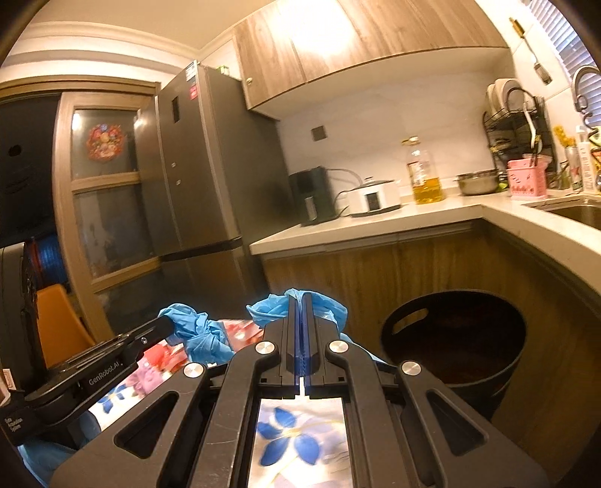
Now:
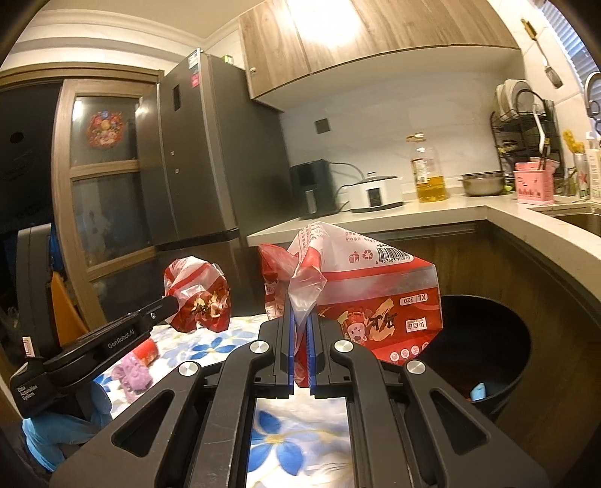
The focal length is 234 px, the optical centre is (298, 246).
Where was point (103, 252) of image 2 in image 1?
[105, 264]
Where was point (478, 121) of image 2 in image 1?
[471, 122]
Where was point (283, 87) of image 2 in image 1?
[279, 96]
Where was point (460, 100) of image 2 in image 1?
[452, 102]
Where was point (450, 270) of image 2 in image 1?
[449, 268]
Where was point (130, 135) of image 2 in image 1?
[130, 148]
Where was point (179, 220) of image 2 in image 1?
[182, 230]
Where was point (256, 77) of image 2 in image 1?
[253, 87]
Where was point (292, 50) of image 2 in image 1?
[286, 59]
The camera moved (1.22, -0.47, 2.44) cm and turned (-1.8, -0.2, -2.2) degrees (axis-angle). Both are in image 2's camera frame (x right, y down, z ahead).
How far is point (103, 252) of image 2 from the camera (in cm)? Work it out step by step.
Same point in image 1: (105, 264)
Lens distortion: too large to triangulate
Depth by eye ~ 103.1 cm
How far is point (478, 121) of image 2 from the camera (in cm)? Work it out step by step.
Same point in image 1: (471, 122)
Lens distortion: too large to triangulate
Depth by eye ~ 88.3 cm
